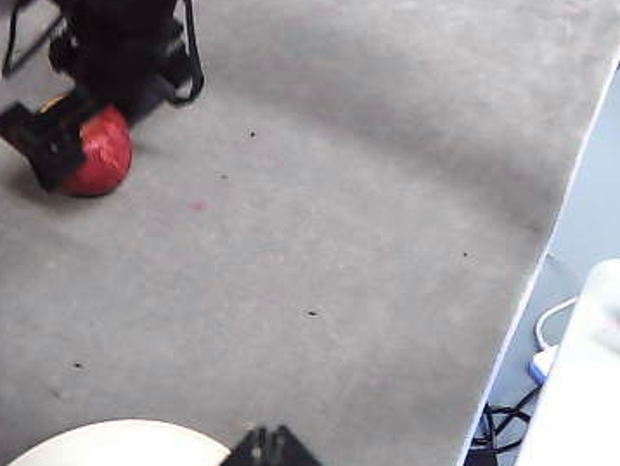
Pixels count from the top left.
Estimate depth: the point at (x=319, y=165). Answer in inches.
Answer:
25 in.
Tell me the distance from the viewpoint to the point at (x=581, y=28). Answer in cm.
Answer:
75 cm.
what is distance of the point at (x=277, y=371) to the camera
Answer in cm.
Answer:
52 cm.
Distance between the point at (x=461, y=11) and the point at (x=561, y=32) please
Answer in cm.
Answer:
9 cm.
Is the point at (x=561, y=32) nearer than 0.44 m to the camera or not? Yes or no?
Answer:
No.
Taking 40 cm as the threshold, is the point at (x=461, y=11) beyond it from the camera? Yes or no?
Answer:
Yes.
